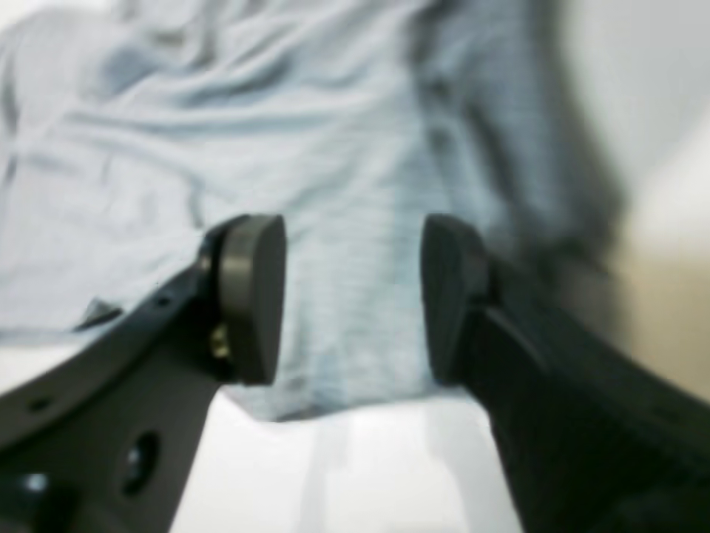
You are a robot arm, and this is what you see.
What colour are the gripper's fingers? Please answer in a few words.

Black or dark grey.

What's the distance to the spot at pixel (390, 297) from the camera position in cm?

19.9

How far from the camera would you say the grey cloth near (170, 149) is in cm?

29.0

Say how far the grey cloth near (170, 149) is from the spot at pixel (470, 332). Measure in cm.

27.7

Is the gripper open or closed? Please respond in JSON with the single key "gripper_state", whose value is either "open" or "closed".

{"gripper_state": "open"}

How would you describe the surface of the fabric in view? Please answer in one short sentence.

The fabric is creased and rumpled, with soft folds across it.

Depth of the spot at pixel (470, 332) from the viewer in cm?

8.4

